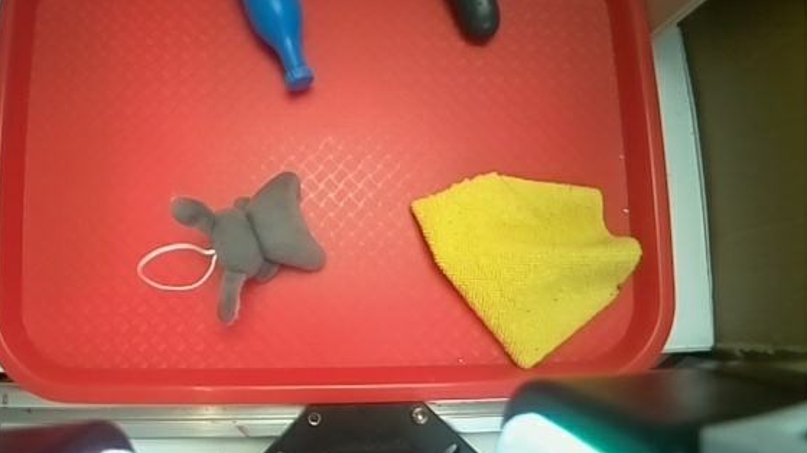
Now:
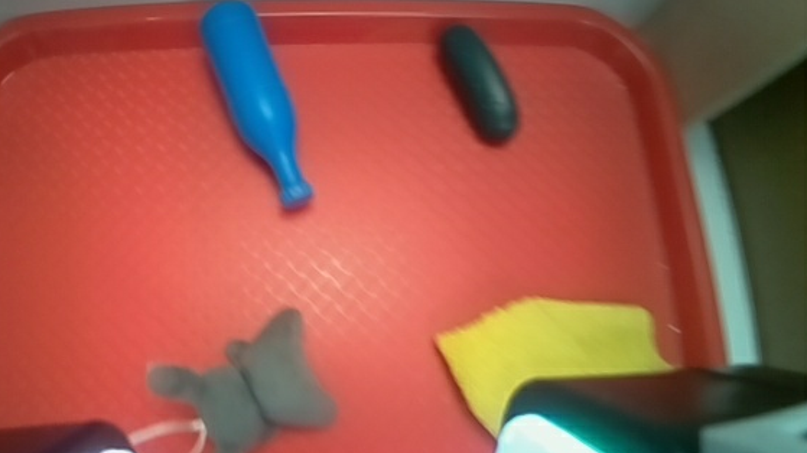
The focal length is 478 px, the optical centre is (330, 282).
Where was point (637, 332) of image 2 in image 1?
[588, 208]
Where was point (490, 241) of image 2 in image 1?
[465, 126]
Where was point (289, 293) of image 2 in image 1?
[288, 161]
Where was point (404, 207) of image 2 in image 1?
[392, 93]
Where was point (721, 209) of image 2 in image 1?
[683, 111]
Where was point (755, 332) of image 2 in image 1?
[705, 220]
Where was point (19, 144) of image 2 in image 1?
[66, 34]
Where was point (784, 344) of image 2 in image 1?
[731, 231]
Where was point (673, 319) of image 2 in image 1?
[626, 202]
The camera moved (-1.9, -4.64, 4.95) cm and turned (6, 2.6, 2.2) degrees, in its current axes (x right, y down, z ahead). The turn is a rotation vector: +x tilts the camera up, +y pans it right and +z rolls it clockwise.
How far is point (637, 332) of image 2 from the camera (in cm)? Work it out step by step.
Same point in image 1: (588, 208)
Lens distortion: too large to triangulate
Depth by eye ≈ 24.4 cm
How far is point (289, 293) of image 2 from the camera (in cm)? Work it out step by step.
Same point in image 1: (288, 161)
Lens distortion: small
With the camera's turn undone = (288, 161) rotated by (-6, -2.6, -2.2) degrees = (264, 215)
Disparity in y = 215 − 293 = -78 px
Pixels from centre = 215 − 282 = -67 px
Depth = (focal length × move down − pixels from centre × move ahead) / disparity = (478 × (-4.64) − (-67) × 4.95) / (-78) = (-2217.92 − (-331.65)) / (-78) = -1886.27 / (-78) = 24.2 cm
